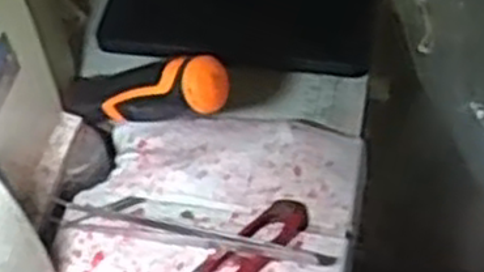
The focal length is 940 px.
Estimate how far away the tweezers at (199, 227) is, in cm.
47.3
